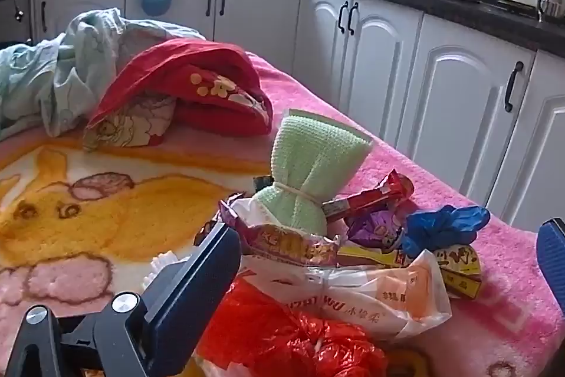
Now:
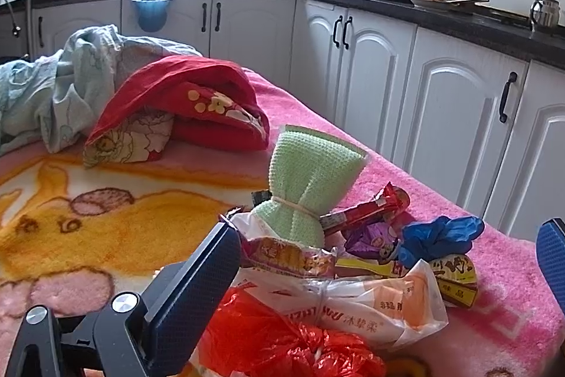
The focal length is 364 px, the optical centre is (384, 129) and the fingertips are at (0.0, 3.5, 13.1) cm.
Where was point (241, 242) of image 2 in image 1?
[241, 229]
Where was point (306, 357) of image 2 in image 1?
[306, 348]
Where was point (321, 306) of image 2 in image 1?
[322, 296]
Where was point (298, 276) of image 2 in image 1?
[299, 264]
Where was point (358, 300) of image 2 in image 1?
[361, 290]
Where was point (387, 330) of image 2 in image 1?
[389, 321]
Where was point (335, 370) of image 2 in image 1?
[336, 362]
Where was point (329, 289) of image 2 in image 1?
[331, 278]
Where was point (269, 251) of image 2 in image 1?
[270, 238]
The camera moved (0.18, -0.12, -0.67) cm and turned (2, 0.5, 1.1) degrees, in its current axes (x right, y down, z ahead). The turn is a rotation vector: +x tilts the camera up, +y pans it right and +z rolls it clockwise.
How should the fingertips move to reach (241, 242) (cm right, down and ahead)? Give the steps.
Same point in image 1: (241, 229)
Lens distortion: too large to triangulate
Estimated depth ≈ 20.6 cm
Right of the camera ≈ -8.9 cm
Down from the camera ≈ 7.0 cm
From the fingertips = (right, down, depth) − fingertips = (-8.9, 7.0, 20.6) − (0.0, 3.5, 13.1) = (-8.9, 3.5, 7.5) cm
Is that point where the fingertips would close? no
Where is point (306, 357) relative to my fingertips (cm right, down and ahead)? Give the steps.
Same point in image 1: (306, 348)
Lens distortion: too large to triangulate
Estimated depth ≈ 16.9 cm
Right of the camera ≈ -4.3 cm
Down from the camera ≈ 12.5 cm
From the fingertips = (right, down, depth) − fingertips = (-4.3, 12.5, 16.9) − (0.0, 3.5, 13.1) = (-4.3, 9.0, 3.8) cm
Is that point where the fingertips would close? no
